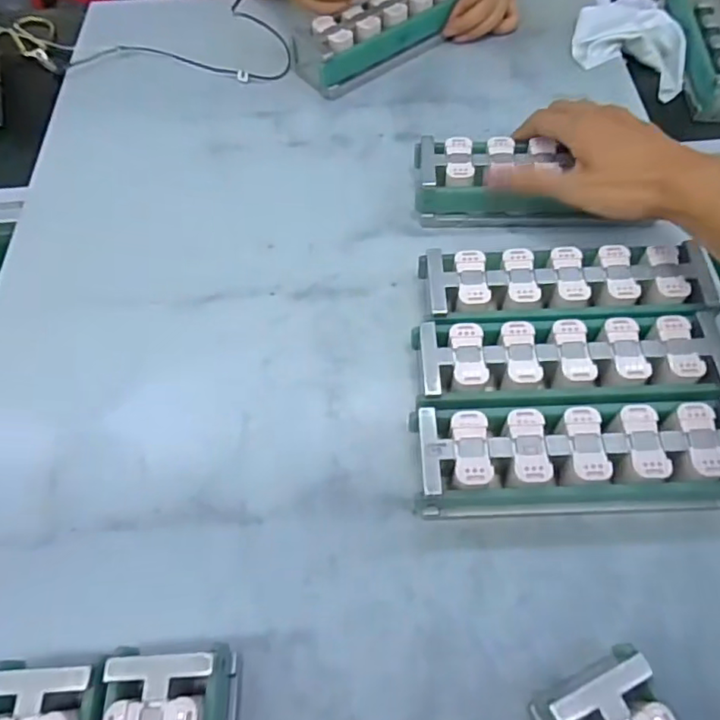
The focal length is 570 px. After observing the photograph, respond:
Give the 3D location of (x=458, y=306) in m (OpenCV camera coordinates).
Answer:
(0.066, -0.036, 0.375)

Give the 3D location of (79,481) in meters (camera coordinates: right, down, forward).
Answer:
(-0.180, 0.078, 0.377)

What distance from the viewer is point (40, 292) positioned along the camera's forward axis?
437 millimetres

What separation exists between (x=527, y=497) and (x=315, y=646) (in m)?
0.146

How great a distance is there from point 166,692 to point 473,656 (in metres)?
0.159

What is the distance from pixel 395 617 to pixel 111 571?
17.2cm

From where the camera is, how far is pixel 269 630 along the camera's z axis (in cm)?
33.1

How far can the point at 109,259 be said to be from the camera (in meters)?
0.456

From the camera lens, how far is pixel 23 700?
28.1 cm

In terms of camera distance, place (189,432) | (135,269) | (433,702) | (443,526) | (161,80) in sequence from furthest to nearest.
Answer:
(161,80) > (135,269) > (189,432) > (443,526) > (433,702)

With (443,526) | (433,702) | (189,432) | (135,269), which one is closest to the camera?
(433,702)

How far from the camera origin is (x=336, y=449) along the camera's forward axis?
372 mm

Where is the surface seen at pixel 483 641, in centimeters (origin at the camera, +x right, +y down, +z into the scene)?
(6.9, 15.7, 32.0)

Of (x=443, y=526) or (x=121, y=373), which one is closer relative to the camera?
(x=443, y=526)

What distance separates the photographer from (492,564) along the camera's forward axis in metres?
0.340

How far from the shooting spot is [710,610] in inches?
12.52

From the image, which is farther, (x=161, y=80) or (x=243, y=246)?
(x=161, y=80)

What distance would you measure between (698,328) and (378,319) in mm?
212

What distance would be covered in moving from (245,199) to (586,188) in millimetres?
276

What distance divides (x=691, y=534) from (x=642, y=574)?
0.040 meters

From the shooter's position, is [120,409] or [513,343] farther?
[120,409]

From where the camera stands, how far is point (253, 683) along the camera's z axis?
31.8 centimetres

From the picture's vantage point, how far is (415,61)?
0.575 metres
